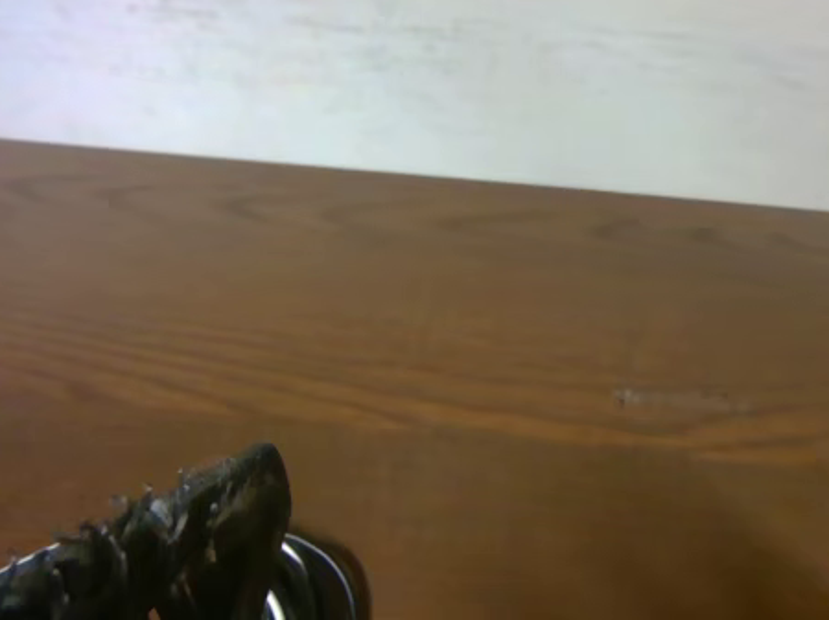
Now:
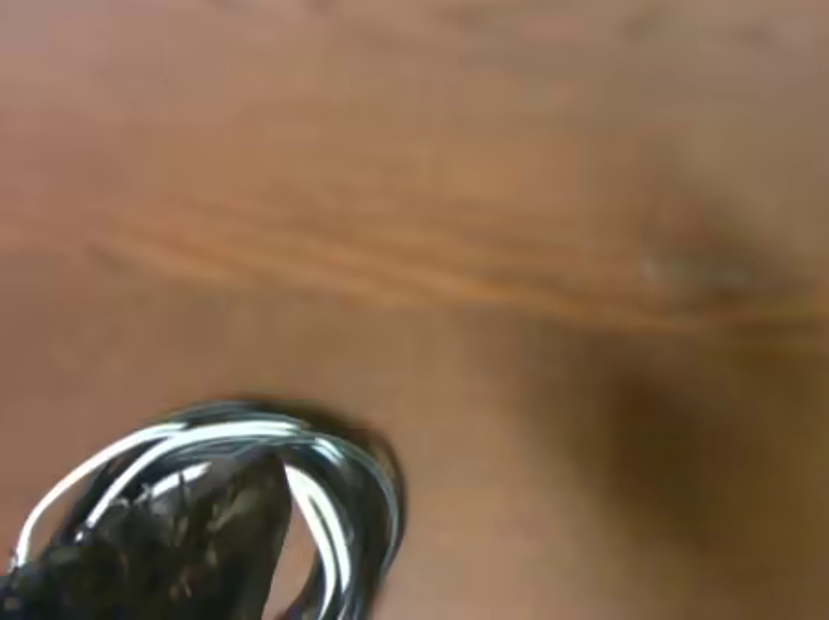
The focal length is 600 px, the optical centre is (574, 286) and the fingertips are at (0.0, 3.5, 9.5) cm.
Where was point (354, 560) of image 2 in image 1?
out of view
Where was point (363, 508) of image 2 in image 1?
[320, 613]
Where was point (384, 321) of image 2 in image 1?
[363, 443]
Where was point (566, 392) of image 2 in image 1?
[546, 501]
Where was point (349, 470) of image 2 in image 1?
[310, 574]
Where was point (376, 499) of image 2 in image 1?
[336, 606]
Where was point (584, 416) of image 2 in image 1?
[565, 523]
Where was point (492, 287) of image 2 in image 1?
[474, 414]
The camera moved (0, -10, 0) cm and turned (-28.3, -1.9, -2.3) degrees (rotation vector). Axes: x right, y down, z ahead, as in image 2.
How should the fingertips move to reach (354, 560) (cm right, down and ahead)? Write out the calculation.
Same point in image 1: out of view, so can't triangulate
Depth ≈ 25.5 cm
Right of the camera ≈ -9.5 cm
Down from the camera ≈ 11.8 cm
From the fingertips = (right, down, depth) - fingertips = (-9.5, 11.8, 25.5) - (0.0, 3.5, 9.5) = (-9.5, 8.3, 16.0) cm
If I closed now, would that point be between the fingertips? no
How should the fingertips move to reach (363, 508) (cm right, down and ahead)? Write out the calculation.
Same point in image 1: (320, 613)
Lens distortion: small
With the camera's turn undone = (320, 613) rotated by (28.3, 1.9, 2.3) degrees = (366, 279)
Parallax in y = 279 - 508 = -229 px
Pixels from centre = 279 - 286 = -7 px
Depth = (focal length * move down - pixels from centre * move ahead) / parallax = (600 * (-10) - (-7) * 0) / (-229) = (-6000 - 0) / (-229) = -6000 / (-229) = 26.2 cm
Right of the camera = (x - centre x) * depth / focal length = (363 - 574) * 26.2 / 600 = -9.2 cm
Down from the camera = (y - centre y) * depth / focal length = (508 - 286) * 26.2 / 600 = 9.7 cm
From the fingertips = (right, down, depth) - fingertips = (-9.2, 9.7, 26.2) - (0.0, 3.5, 9.5) = (-9.2, 6.2, 16.7) cm
If I closed now, would that point be between the fingertips? no
